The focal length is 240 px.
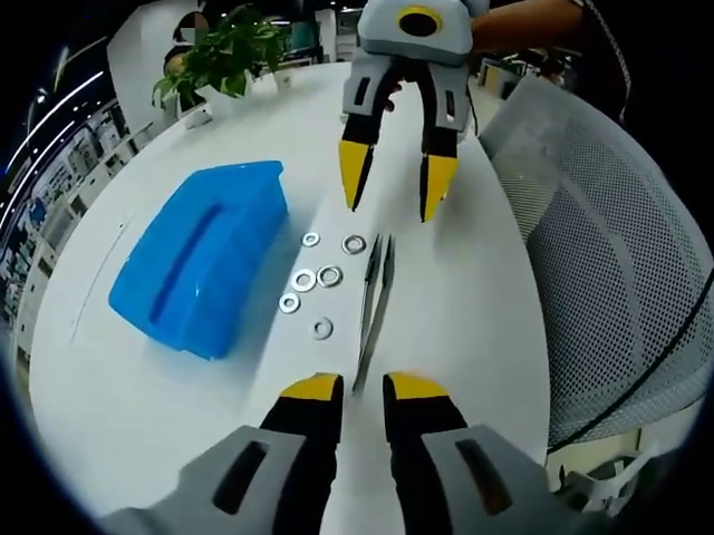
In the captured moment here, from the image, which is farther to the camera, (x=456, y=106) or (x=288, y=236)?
(x=288, y=236)

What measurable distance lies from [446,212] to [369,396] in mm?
172

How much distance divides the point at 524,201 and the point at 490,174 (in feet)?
0.297

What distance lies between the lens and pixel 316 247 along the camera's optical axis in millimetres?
191

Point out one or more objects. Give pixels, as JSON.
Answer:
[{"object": "blue container", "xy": [202, 266]}, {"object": "potted plant", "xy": [224, 50]}, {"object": "mesh-backed chair", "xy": [625, 278]}]

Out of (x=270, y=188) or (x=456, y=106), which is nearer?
(x=456, y=106)

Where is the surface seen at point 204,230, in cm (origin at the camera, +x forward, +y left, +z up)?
(21.1, 16.9, 4.1)

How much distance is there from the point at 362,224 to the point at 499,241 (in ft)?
0.415

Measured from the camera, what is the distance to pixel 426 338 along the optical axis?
0.473 ft

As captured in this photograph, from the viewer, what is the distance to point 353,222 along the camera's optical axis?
0.206 metres

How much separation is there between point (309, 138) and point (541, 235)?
36.4 centimetres

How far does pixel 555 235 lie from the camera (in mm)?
214

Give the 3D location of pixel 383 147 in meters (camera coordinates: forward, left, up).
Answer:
(0.289, -0.029, 0.164)

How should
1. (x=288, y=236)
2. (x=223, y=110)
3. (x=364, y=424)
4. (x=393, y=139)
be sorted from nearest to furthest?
1. (x=364, y=424)
2. (x=288, y=236)
3. (x=393, y=139)
4. (x=223, y=110)

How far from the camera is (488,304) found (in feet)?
0.506

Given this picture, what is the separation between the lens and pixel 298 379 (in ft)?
0.433

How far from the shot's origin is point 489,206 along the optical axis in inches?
8.44

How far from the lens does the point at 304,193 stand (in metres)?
0.235
